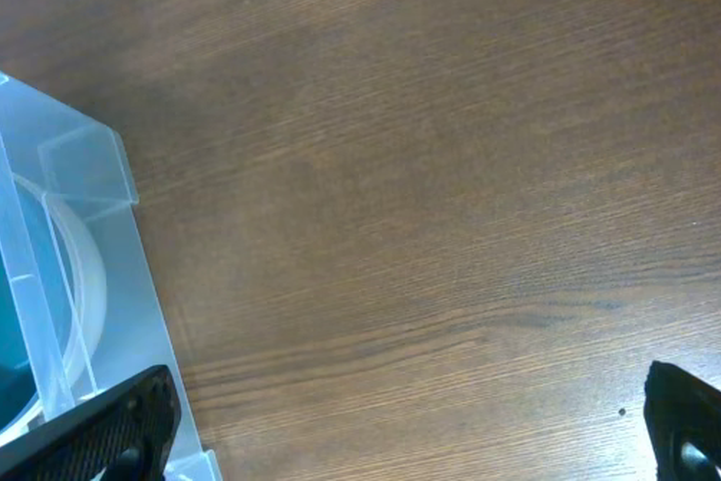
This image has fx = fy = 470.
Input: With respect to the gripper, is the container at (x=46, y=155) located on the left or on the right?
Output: left
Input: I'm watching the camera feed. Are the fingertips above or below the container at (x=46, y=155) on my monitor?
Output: below
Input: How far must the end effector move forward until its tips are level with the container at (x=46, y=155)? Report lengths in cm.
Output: 22.1
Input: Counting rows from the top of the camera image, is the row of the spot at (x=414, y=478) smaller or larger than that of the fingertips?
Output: larger
